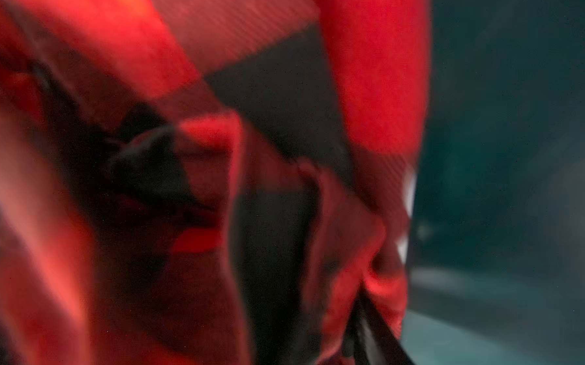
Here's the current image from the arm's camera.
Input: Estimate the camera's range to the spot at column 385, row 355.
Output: Approx. 6.1 cm
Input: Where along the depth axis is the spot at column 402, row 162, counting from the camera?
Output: Approx. 7.1 cm
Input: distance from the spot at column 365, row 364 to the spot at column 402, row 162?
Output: Approx. 6.5 cm
